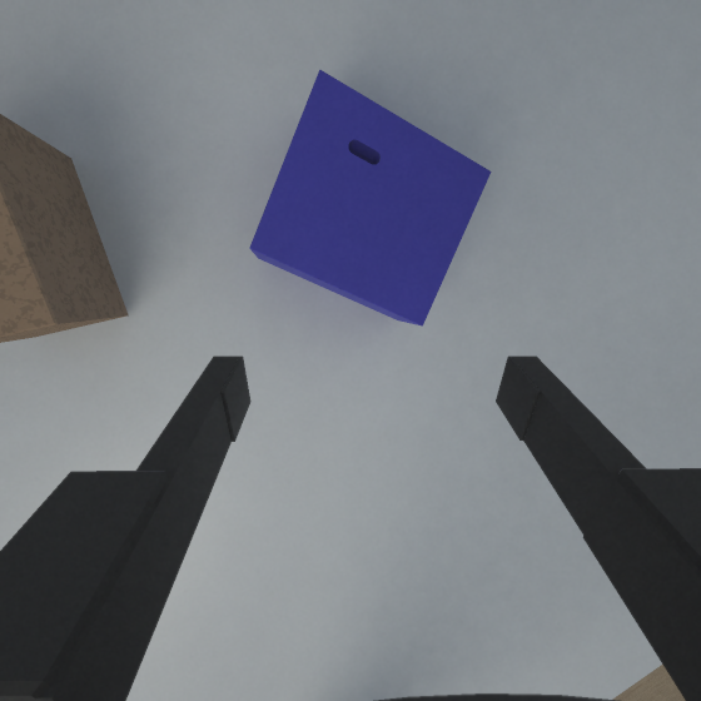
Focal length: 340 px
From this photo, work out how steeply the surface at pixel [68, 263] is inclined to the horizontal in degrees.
90
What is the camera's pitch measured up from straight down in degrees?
13
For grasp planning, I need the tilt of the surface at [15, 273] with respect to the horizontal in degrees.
0
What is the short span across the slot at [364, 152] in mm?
7
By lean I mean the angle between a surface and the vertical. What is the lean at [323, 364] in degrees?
90
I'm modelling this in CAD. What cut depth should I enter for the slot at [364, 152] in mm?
11
